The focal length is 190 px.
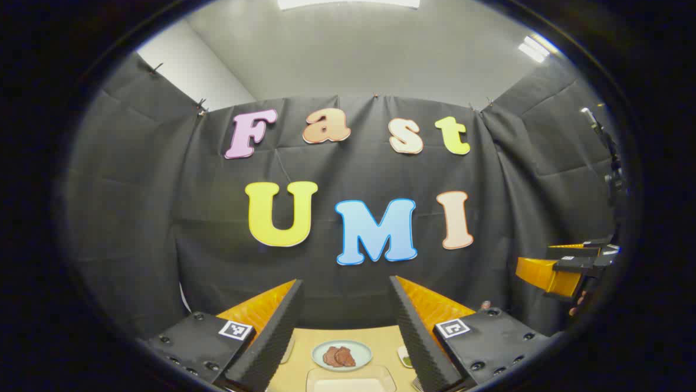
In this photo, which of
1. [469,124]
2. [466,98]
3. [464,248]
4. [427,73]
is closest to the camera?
[464,248]

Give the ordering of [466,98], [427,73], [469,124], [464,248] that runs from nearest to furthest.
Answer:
[464,248] < [469,124] < [427,73] < [466,98]

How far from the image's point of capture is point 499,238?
72.1 cm

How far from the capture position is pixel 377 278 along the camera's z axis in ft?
2.476

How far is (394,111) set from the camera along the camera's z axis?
3.180 feet

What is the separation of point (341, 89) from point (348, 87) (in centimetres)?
11.2

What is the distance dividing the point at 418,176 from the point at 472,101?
2.696 m

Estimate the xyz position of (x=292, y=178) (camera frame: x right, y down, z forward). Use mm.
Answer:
(-265, -95, 872)

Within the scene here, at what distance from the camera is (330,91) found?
7.775ft

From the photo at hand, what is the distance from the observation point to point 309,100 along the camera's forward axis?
99.3 cm

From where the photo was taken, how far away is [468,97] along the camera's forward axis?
6.976ft

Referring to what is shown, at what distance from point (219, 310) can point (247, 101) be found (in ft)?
9.706

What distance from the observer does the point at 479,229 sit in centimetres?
77.9

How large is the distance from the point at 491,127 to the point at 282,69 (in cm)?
252.1

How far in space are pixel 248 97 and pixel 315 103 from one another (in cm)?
213.5

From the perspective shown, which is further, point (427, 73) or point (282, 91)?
point (282, 91)

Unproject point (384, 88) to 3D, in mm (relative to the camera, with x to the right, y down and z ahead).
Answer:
(538, -1769, 2275)

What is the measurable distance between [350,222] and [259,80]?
2702 millimetres

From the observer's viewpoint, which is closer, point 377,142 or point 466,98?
point 377,142

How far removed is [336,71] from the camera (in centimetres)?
199.9

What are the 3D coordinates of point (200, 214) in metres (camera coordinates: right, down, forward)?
(-0.770, 0.109, 0.760)

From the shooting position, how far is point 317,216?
0.826 meters

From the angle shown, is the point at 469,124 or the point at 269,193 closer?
the point at 269,193
